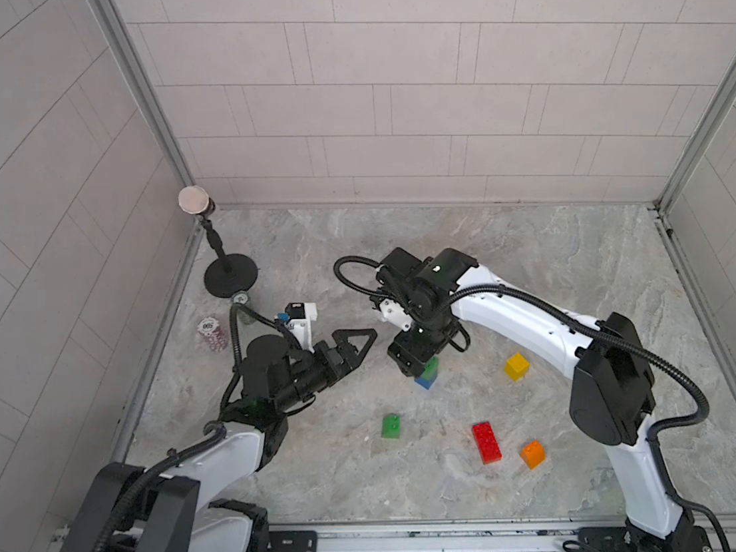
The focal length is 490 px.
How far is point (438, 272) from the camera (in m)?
0.64
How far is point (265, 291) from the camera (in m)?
1.05
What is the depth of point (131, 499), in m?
0.46
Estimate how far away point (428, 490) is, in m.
0.80
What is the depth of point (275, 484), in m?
0.80
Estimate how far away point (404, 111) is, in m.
1.06
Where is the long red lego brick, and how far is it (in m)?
(484, 435), 0.842 m
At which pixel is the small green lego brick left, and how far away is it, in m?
(390, 427), 0.846 m
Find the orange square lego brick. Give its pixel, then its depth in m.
(534, 454), 0.822 m
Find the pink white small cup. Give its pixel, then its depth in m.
(217, 341), 0.934 m
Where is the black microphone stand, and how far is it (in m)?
(233, 276), 1.060 m
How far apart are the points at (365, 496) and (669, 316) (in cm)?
69.3
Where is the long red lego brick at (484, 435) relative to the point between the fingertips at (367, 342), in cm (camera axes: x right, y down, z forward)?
20.1, 16.1, 0.9
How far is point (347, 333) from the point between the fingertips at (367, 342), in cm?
8.4
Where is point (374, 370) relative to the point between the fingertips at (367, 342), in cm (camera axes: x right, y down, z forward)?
0.4, 7.4, 10.4
